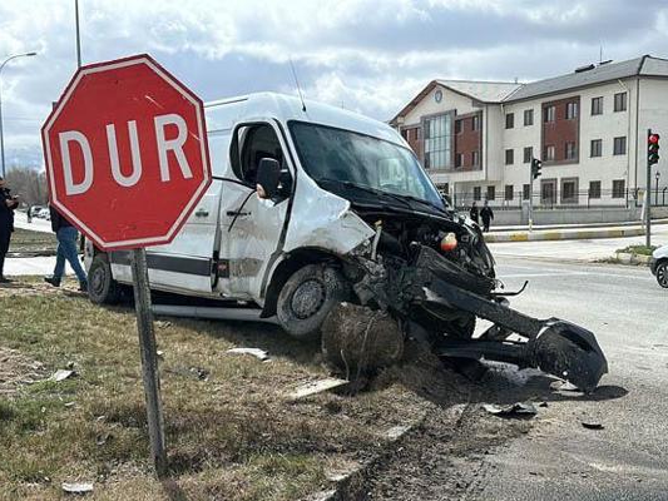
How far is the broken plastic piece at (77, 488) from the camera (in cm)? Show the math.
Edges: (60, 487), (94, 487)
Physical size: about 16.9 cm
Apparent size = 94 - 60 = 34 px
Focal length: about 760 px
Depth = focal length * physical size / apparent size = 760 * 16.9 / 34 = 377.8 cm
